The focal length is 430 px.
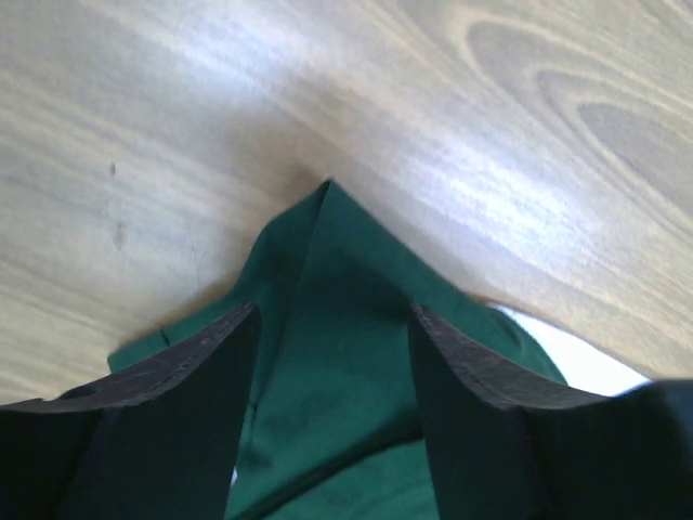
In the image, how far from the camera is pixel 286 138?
162 mm

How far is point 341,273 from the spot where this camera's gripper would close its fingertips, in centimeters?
2.2

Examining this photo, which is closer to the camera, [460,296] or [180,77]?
[180,77]

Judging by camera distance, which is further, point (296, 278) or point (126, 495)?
point (296, 278)

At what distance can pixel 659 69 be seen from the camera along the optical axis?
0.172 meters

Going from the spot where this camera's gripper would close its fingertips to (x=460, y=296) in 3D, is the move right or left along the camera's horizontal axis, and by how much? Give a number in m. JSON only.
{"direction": "right", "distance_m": 0.053}

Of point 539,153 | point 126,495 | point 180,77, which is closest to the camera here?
point 126,495

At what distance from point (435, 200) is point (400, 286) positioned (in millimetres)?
39

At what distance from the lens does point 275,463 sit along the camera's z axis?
188 millimetres

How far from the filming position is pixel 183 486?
82 millimetres

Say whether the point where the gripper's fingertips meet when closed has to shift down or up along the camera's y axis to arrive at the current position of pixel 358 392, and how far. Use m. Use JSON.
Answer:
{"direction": "down", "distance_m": 0.039}

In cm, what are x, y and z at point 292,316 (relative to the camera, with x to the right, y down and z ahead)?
(-2.3, 2.0, 17.0)

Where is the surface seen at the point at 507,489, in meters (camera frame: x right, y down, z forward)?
(0.024, 0.034, 0.063)

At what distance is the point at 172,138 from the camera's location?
0.514 ft

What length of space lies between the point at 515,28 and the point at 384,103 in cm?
5.7

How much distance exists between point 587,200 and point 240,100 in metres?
0.152

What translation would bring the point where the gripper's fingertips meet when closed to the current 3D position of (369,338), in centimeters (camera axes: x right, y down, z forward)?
(1.4, 1.4, 2.8)

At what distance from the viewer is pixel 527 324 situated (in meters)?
0.202

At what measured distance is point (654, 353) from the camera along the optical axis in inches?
8.64

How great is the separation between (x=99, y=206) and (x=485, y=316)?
0.537 ft

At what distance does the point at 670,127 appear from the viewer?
181 mm

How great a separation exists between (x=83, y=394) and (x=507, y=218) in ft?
0.544

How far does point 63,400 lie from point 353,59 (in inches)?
5.52

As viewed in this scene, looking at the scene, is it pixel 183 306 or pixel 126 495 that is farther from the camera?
pixel 183 306

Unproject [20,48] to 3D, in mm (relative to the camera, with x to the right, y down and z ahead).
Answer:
(-111, -73, 142)

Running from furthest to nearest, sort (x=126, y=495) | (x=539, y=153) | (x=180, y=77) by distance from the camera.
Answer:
(x=539, y=153)
(x=180, y=77)
(x=126, y=495)

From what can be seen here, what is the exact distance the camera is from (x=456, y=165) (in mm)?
174
